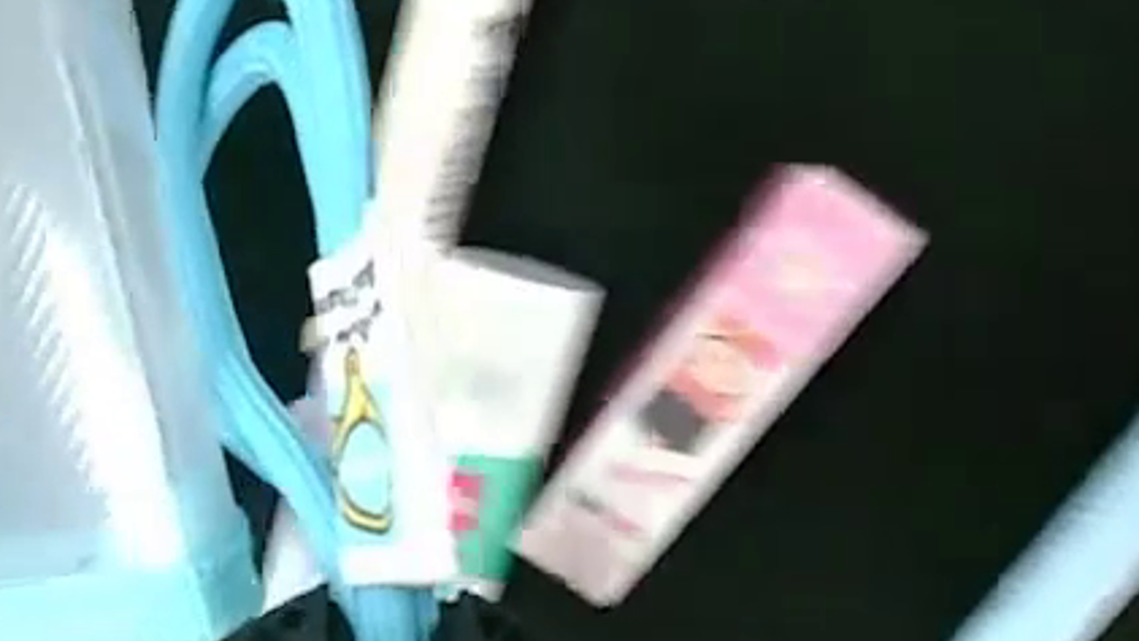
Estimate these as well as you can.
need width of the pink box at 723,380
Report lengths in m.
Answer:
0.018 m
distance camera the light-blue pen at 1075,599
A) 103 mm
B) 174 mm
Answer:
B
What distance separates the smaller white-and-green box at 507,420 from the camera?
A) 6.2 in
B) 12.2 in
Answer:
A
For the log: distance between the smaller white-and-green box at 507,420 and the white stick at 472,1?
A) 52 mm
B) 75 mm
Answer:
A
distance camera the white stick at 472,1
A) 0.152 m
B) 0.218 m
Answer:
A
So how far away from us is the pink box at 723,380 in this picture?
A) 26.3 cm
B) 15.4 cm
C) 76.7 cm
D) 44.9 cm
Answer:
B
